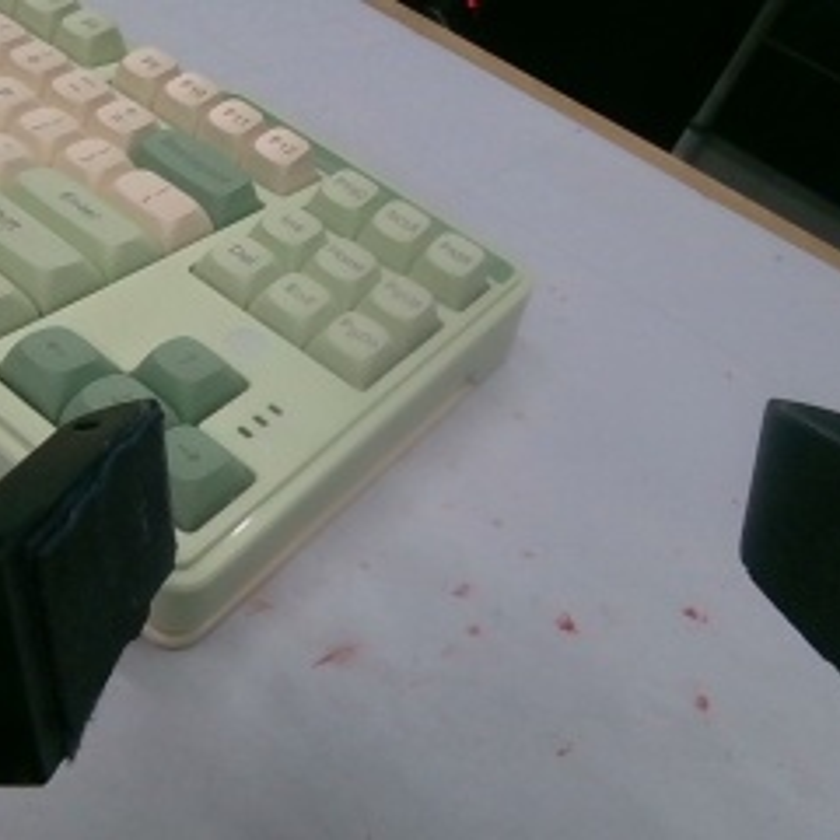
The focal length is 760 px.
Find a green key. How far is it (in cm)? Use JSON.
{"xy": [183, 372], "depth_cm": 16.4}
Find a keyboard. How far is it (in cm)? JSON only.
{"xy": [50, 232], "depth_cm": 18.4}
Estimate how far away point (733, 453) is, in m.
0.263
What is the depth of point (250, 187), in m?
0.216
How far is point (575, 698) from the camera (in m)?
0.174
